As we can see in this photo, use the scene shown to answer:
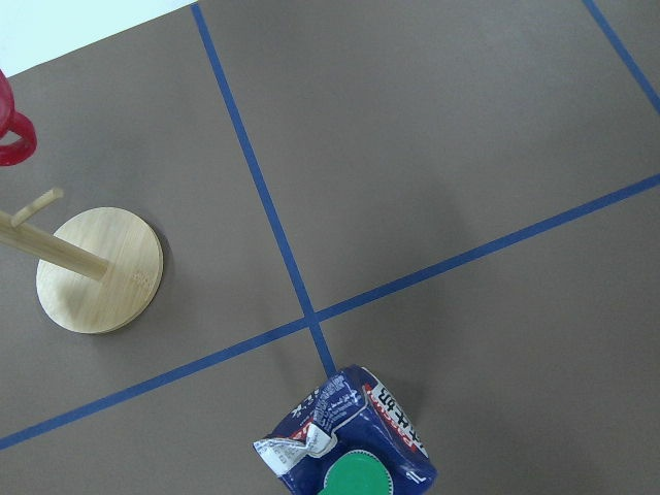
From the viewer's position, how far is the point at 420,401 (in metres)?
0.422

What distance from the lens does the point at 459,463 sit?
40.6 cm

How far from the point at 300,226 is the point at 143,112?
0.222m

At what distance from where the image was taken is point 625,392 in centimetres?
40.8

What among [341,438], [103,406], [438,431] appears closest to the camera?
[341,438]

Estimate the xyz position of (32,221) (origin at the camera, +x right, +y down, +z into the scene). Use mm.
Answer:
(-313, -31, 502)

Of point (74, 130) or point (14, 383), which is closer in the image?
point (14, 383)

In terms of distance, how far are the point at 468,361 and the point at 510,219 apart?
0.141m

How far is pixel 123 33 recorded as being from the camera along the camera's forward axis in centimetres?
55.5

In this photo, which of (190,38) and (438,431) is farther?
(190,38)

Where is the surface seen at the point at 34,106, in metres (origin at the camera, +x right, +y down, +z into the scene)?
(-0.335, -0.163, 0.541)

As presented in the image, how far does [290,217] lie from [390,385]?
0.186 m

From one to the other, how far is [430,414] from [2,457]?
395 millimetres

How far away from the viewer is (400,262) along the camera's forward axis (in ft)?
1.495

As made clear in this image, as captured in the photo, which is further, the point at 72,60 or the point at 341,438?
the point at 72,60

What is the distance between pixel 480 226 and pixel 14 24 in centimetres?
59.9

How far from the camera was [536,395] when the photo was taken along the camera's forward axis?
41.4 centimetres

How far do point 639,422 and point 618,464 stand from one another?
40 mm

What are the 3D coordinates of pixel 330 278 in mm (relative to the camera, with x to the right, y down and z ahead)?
(0, 27, 458)

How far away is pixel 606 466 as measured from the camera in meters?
0.395

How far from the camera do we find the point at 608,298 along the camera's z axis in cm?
42.9

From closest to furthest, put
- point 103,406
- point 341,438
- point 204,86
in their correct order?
1. point 341,438
2. point 103,406
3. point 204,86

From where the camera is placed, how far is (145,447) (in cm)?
43.3
